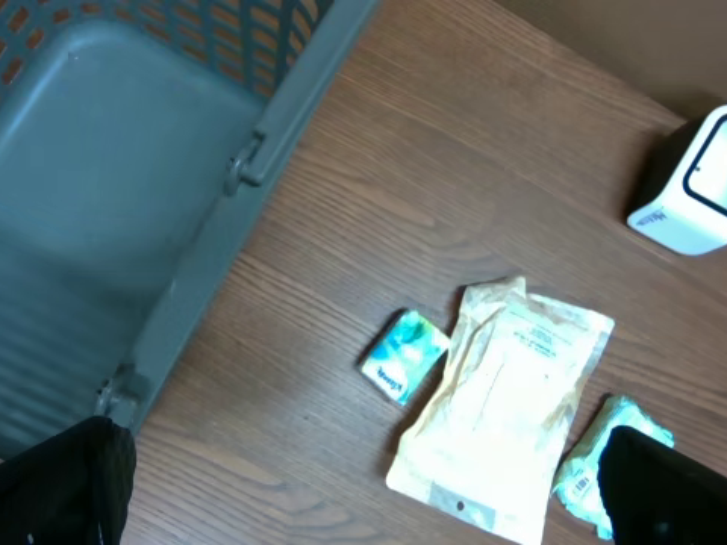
[request] Taking min over x of the image's centre point and the beige pouch, which would be picked, the centre or the object?
[reply] The centre.
[request] Suppose the right side of the image were blacked out. Would the beige pouch be hidden?
[reply] Yes.
